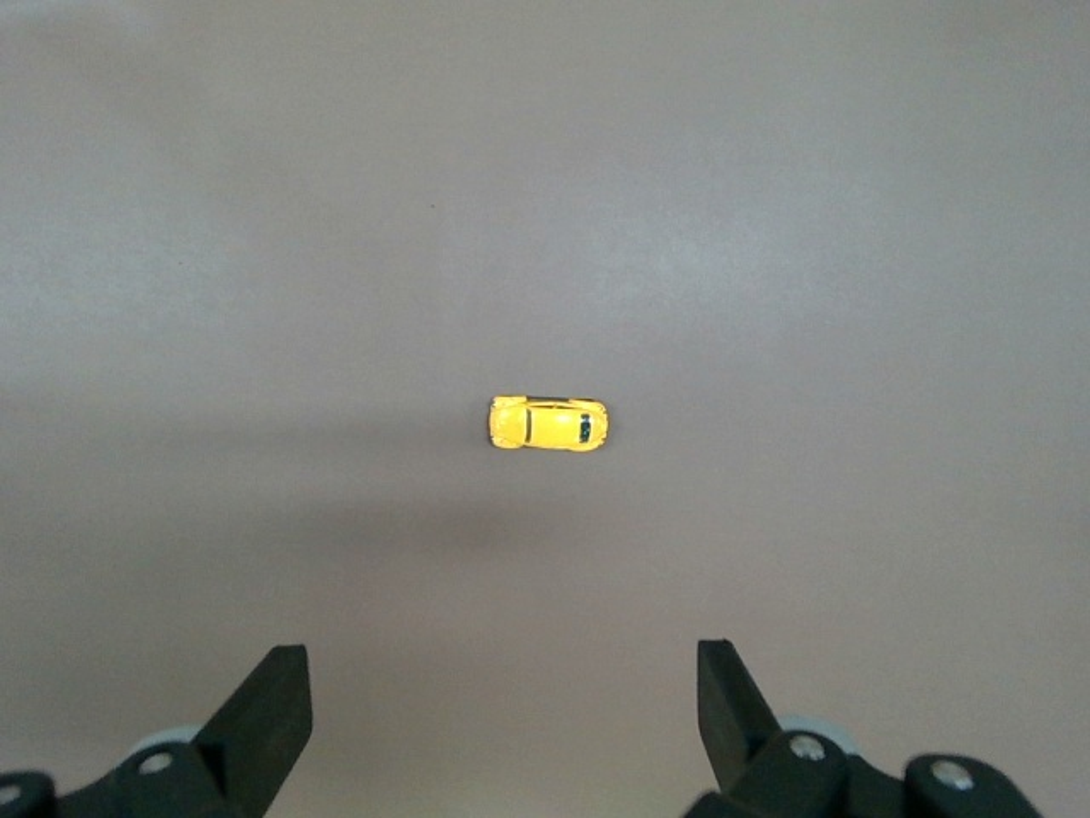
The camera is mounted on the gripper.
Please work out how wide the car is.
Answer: 0.043 m
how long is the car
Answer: 0.106 m
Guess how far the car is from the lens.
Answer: 0.567 m
